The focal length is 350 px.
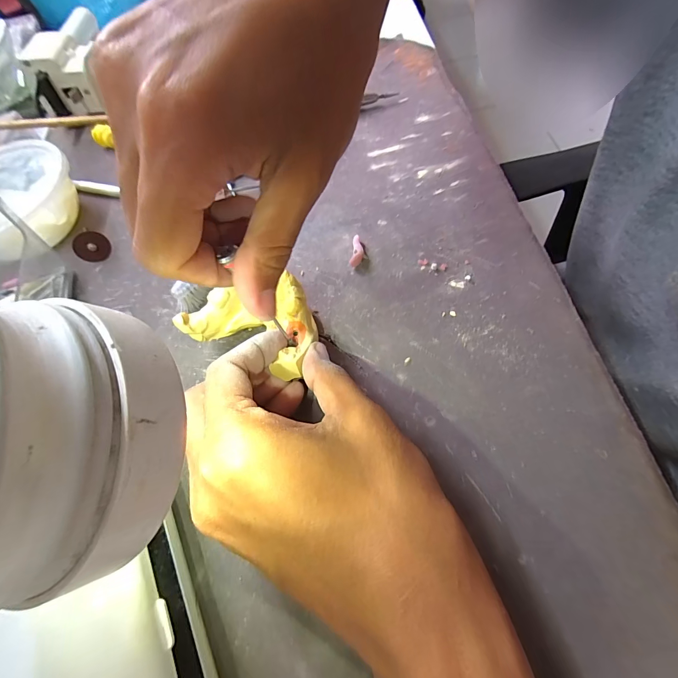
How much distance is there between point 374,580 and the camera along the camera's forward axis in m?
0.099

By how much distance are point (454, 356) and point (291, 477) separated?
0.118 meters

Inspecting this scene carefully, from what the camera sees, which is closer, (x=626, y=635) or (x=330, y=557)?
(x=330, y=557)

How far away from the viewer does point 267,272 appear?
0.441 feet

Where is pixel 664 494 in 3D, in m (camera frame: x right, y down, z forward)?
(0.140, 0.067, 0.150)

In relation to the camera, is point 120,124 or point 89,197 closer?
point 120,124

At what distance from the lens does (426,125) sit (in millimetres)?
280

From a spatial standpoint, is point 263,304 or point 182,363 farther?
point 182,363

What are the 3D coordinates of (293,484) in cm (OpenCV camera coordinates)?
(-1.4, 4.5, 10.8)

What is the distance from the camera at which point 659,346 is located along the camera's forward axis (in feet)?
0.820

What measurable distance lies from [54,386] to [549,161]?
1.988ft

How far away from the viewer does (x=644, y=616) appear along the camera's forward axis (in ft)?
0.432

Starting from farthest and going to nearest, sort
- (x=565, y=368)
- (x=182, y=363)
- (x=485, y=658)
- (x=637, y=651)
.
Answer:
1. (x=182, y=363)
2. (x=565, y=368)
3. (x=637, y=651)
4. (x=485, y=658)

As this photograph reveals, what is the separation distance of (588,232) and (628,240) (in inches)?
2.00

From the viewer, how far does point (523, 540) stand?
14.8 centimetres

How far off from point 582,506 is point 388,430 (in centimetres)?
9.7

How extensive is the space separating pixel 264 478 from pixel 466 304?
15.0 centimetres

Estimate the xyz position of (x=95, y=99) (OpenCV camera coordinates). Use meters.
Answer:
(-0.231, -0.227, 0.330)

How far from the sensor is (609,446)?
0.160 m

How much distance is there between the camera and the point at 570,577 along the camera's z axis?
0.458ft

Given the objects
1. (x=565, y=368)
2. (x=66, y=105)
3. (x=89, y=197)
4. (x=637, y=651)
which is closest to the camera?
(x=637, y=651)

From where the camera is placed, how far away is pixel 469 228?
228 millimetres
